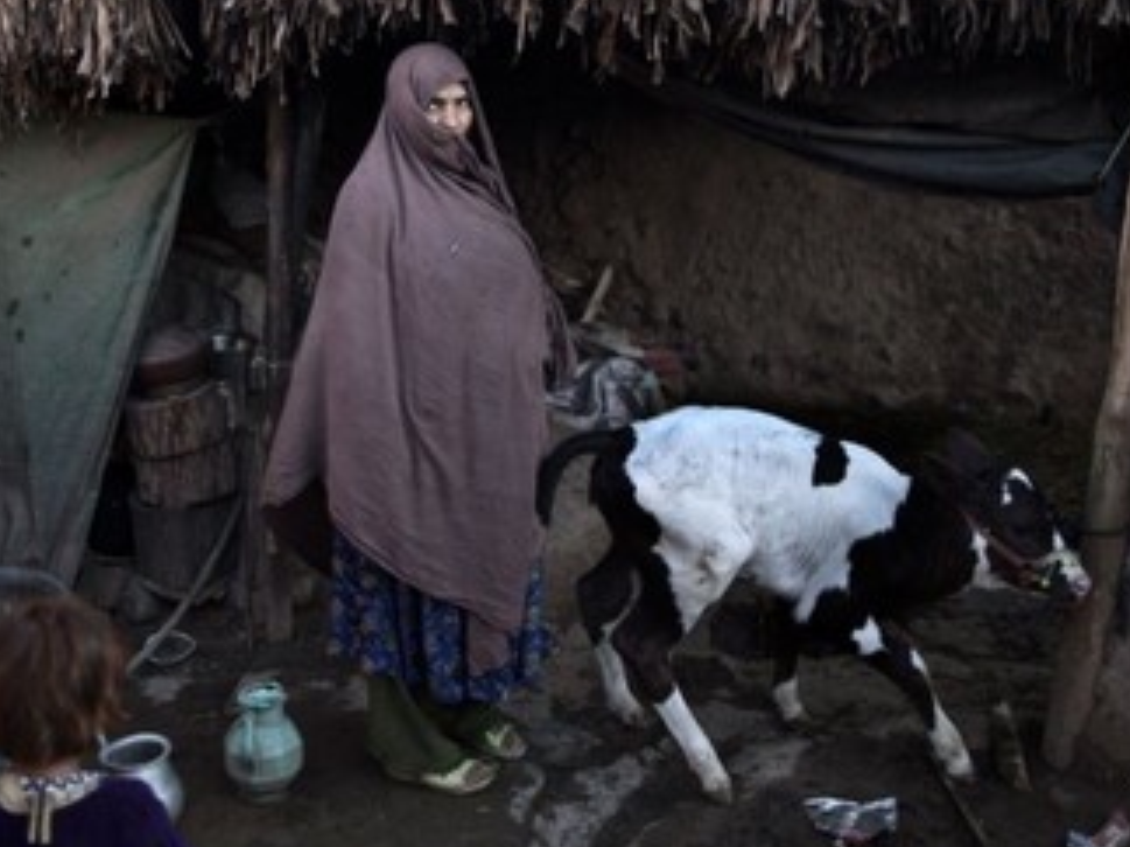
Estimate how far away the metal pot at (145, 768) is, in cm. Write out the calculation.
Endpoints: (102, 745), (184, 806)
Physical span: about 26.8 cm
Span in pixels = sqrt((184 - 102)^2 + (806 - 745)^2) = 102 px
Focal length: about 1470 px
Distance from the camera = focal length * physical span / span in pixels = 1470 * 26.8 / 102 = 386.2 cm
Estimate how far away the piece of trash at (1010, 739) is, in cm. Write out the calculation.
Endpoints: (998, 700), (1016, 790)
Physical span: about 26.9 cm
Span in pixels = sqrt((1016 - 998)^2 + (790 - 700)^2) = 92 px
Distance from the camera = focal length * physical span / span in pixels = 1470 * 26.9 / 92 = 429.8 cm
